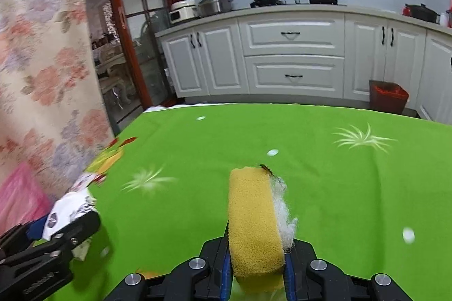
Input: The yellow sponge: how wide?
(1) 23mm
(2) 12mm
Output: 1
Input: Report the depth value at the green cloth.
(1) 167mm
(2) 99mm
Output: 1
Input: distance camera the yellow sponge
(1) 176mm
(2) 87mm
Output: 2
